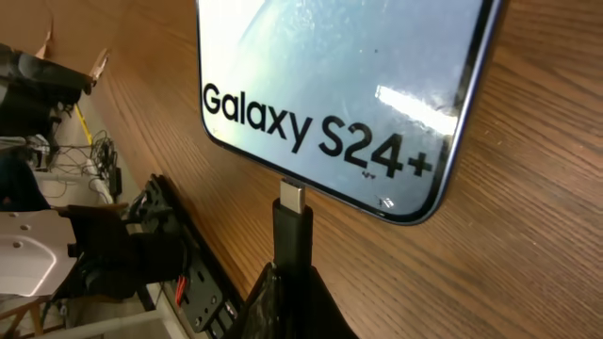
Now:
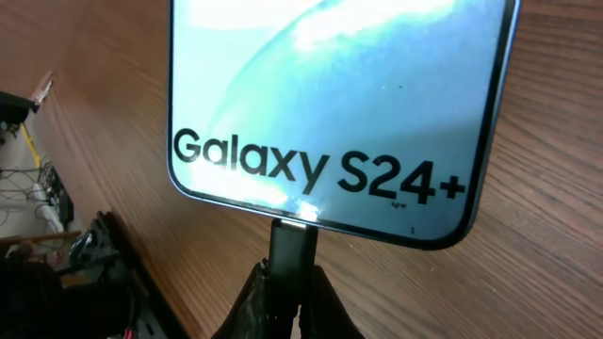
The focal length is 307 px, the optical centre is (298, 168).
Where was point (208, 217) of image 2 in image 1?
[252, 178]
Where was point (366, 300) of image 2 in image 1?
[403, 253]
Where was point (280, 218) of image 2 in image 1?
moved
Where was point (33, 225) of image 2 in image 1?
[87, 197]
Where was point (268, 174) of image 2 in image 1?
moved
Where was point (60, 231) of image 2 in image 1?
[110, 202]
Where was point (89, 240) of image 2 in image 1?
[144, 199]
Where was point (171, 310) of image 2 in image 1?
[219, 262]
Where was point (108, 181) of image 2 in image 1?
[160, 147]
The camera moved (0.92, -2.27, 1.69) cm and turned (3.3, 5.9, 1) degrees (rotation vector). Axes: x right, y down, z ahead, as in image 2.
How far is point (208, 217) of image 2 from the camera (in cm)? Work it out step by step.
Same point in image 1: (252, 178)
Lens distortion: small
Without the rotation = (252, 178) rotated by (-3.3, -5.9, -1) degrees = (219, 197)
Parallax in y = 197 − 217 = -20 px
Pixels from centre = 197 − 168 = 29 px
Depth = (focal length × move down − pixels from centre × move ahead) / parallax = (307 × (-2.27) − 29 × 1.69) / (-20) = (-696.89 − 49.01) / (-20) = -745.9 / (-20) = 37.3 cm
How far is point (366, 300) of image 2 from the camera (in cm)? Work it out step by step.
Same point in image 1: (403, 253)
Lens distortion: small
Without the rotation = (403, 253) rotated by (-3.3, -5.9, -1) degrees = (372, 268)
Parallax in y = 268 − 300 = -32 px
Pixels from centre = 268 − 168 = 100 px
Depth = (focal length × move down − pixels from centre × move ahead) / parallax = (307 × (-2.27) − 100 × 1.69) / (-32) = (-696.89 − 169) / (-32) = -865.89 / (-32) = 27.1 cm
